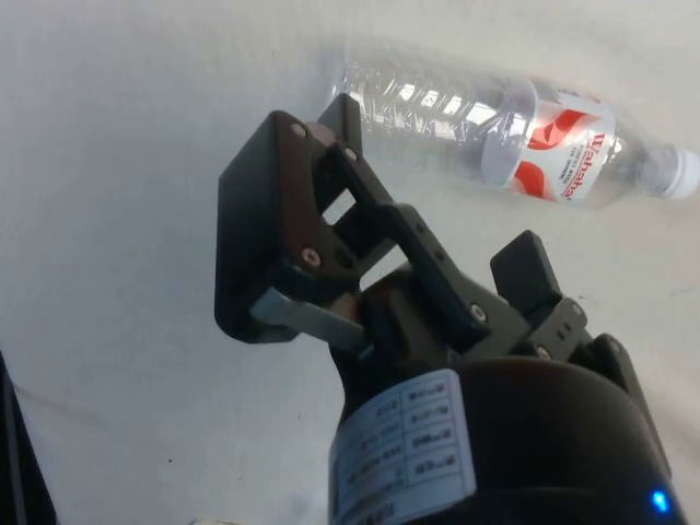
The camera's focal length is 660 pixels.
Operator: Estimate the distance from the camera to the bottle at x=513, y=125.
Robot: 36.8 cm
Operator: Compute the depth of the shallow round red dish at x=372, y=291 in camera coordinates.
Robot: I can't tell, because I don't see any shallow round red dish.
